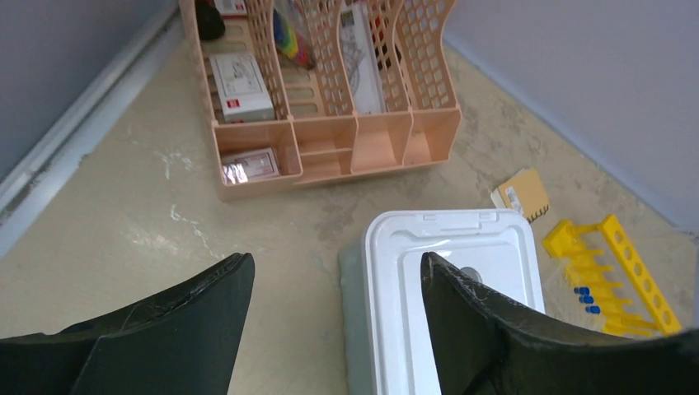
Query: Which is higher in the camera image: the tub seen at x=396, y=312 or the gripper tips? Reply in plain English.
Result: The gripper tips are higher in the camera image.
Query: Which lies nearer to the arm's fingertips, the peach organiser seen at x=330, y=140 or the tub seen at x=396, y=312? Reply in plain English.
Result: closer: the tub
